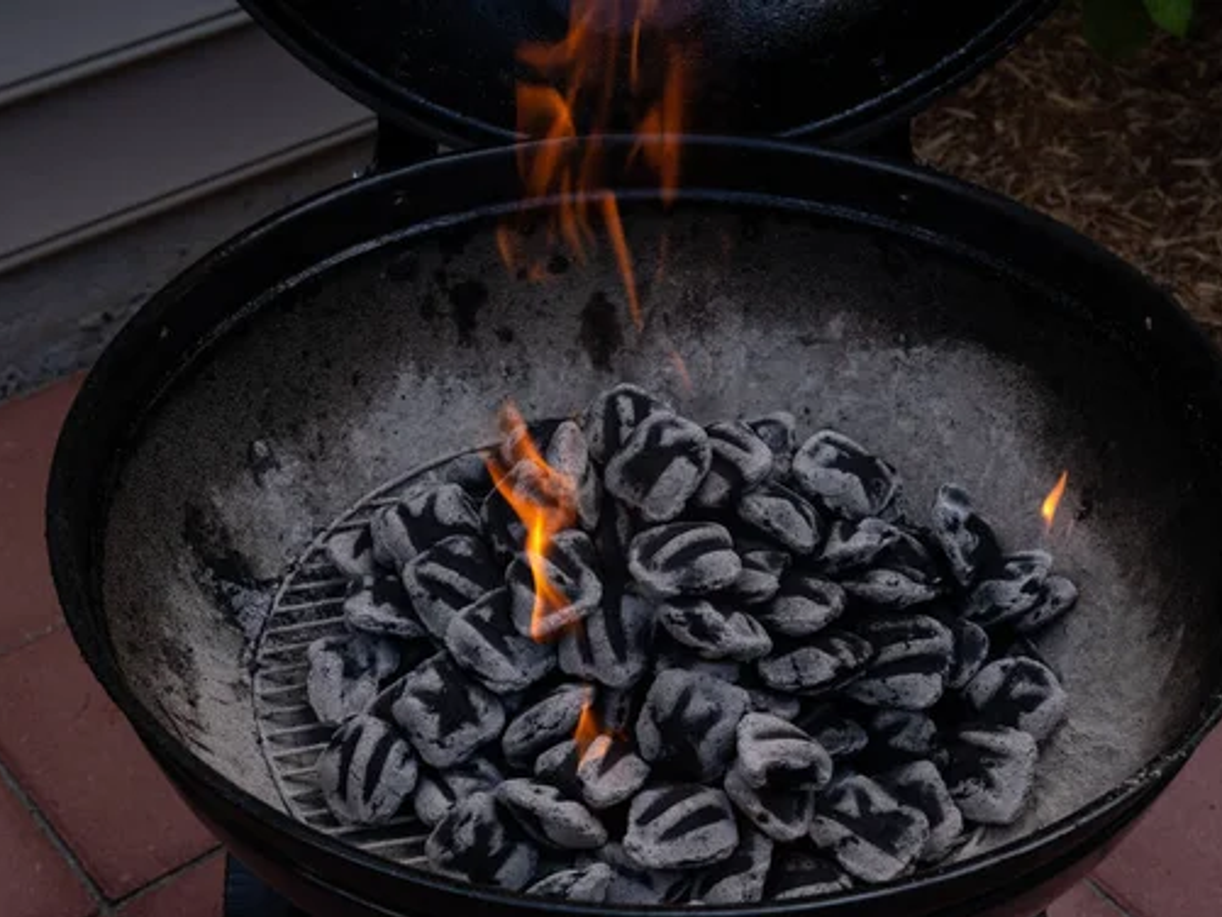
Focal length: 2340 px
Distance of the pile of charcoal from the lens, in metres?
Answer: 1.142 m.
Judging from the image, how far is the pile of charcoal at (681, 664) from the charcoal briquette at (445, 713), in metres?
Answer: 0.118 m.
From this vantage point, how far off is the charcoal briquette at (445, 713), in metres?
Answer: 1.119 m.
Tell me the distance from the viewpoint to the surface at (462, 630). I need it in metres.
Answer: 1.130 m.
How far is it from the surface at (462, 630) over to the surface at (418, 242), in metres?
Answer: 0.234 m.
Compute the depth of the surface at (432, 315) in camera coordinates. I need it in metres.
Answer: 1.285 m.
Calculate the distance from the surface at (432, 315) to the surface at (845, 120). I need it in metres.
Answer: 0.251 m.
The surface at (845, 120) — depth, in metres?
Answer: 1.292 m.
